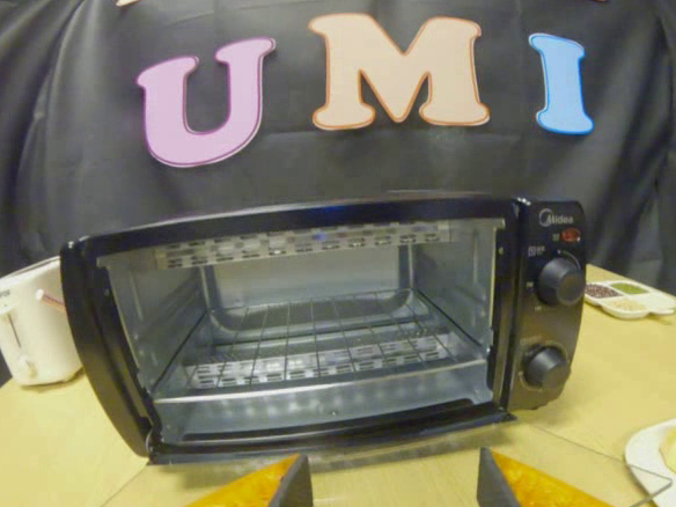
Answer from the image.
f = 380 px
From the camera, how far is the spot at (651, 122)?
Looks like 26 inches.
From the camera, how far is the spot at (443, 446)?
Looks like 10 inches.
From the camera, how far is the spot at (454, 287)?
Looks like 13 inches.
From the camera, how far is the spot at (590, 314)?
Looks like 18 inches.
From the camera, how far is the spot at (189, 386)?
Looks like 12 inches.
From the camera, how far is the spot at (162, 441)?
Looks like 9 inches.
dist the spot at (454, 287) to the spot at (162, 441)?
Best guess: 11 inches.
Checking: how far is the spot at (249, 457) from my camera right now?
I'd say 9 inches.
